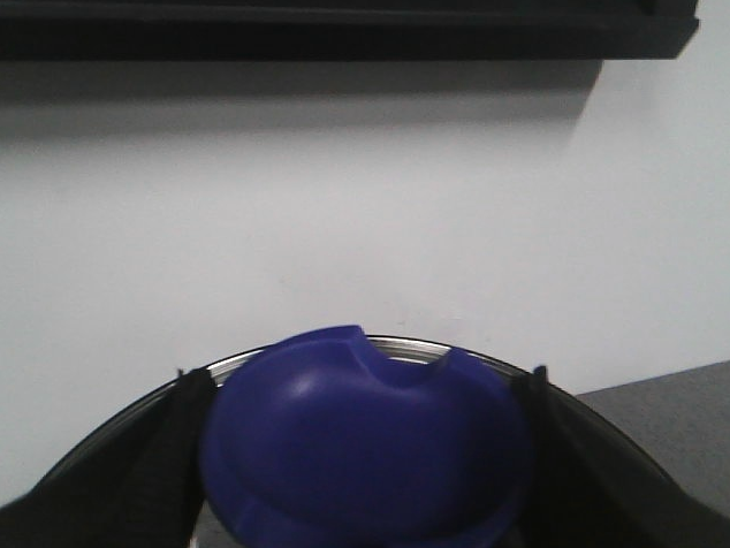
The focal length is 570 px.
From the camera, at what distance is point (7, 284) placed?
1.091ft

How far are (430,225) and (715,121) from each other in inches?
10.33

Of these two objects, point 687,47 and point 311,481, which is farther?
point 687,47

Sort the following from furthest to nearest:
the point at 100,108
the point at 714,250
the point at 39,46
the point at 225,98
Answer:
the point at 714,250, the point at 225,98, the point at 100,108, the point at 39,46

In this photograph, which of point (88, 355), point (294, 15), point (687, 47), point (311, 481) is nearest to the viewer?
point (311, 481)

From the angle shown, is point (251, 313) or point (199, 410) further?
point (251, 313)

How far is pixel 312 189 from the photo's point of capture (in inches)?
14.70

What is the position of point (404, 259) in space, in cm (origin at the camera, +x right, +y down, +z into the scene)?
(2.9, -1.1, 41.9)

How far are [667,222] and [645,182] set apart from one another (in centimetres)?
4.9

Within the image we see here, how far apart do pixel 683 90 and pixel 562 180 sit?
121 millimetres

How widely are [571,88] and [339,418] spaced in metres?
0.38

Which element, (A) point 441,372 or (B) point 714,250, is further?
(B) point 714,250

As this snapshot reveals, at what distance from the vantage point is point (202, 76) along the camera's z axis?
0.32 m

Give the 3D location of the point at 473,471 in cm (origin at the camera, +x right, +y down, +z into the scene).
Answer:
(1.9, 3.4, 9.9)

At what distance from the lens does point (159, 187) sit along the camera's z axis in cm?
33.9

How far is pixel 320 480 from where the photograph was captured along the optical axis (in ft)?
0.32

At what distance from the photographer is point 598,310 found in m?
0.50

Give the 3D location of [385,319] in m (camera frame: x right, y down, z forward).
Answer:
(0.015, 0.034, 0.432)

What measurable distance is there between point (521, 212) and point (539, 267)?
5.4 centimetres

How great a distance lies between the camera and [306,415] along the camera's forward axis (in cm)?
10.6

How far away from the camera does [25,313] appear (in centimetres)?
34.2

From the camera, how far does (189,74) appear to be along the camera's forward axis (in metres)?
0.32

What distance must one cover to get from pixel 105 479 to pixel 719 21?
520 mm
